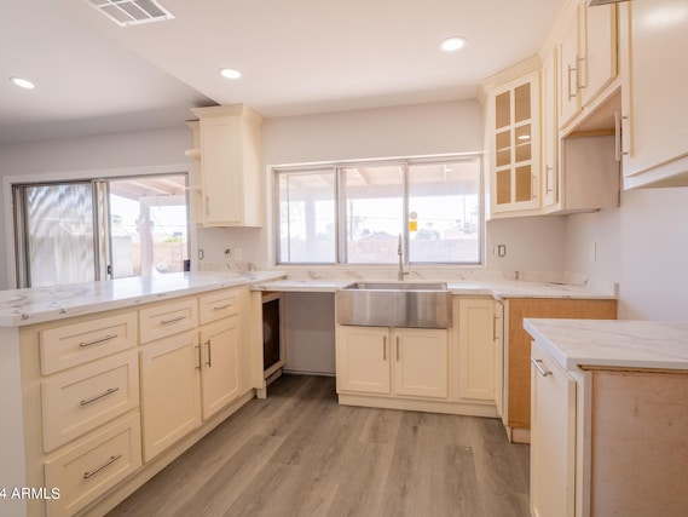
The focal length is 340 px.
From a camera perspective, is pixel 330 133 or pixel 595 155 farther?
pixel 330 133

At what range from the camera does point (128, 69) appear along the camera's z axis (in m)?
2.55

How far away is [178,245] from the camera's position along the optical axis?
12.1ft

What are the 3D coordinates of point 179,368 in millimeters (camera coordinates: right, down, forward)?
(-910, 613, 1938)

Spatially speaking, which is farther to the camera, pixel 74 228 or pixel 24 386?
pixel 74 228

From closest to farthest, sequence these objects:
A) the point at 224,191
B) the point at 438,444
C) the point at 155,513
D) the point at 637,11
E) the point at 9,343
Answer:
the point at 637,11, the point at 9,343, the point at 155,513, the point at 438,444, the point at 224,191

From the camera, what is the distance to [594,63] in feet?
4.59

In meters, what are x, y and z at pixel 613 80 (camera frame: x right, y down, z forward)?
(1.03, -0.68, 1.25)

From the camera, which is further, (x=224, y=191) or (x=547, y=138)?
(x=224, y=191)

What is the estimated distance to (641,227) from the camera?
1549 mm

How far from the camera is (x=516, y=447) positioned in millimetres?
1939

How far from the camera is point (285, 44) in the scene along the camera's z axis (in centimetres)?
207

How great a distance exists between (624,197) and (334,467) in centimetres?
209

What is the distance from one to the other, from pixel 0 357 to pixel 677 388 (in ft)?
6.66

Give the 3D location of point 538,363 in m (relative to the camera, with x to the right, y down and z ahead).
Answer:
(0.67, 0.36, 1.13)

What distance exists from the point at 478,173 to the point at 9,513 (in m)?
3.28

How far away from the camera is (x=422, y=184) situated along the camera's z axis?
3.02 meters

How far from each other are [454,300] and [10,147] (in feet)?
17.0

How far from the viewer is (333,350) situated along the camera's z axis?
10.3ft

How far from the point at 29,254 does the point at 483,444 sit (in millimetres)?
5116

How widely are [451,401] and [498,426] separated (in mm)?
322

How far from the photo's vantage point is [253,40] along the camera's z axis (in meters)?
2.03

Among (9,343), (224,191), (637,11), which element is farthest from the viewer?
(224,191)
